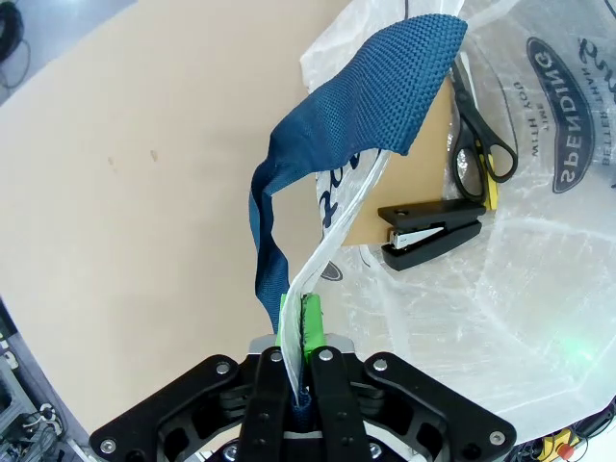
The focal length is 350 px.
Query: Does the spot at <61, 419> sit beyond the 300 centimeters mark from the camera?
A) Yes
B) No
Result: B
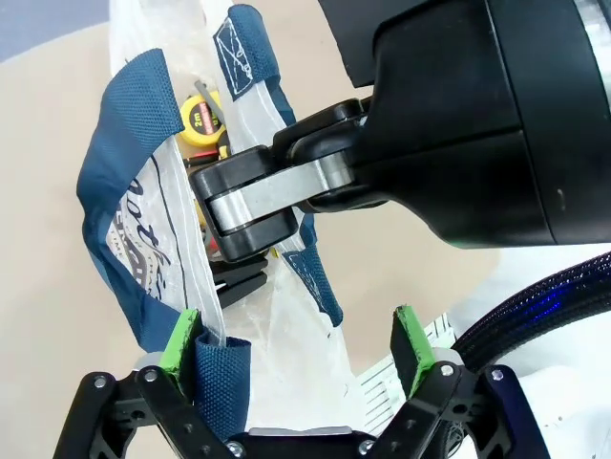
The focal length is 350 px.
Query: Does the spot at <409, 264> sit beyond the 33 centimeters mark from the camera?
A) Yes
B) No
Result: A
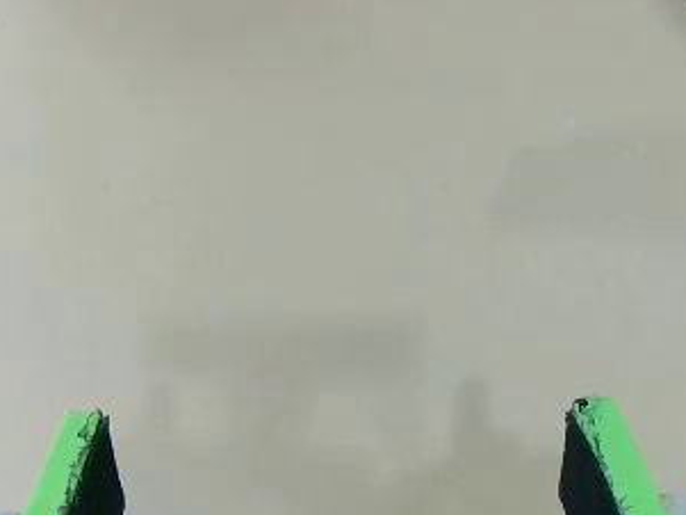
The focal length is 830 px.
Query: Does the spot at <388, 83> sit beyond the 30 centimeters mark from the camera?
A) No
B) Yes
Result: A
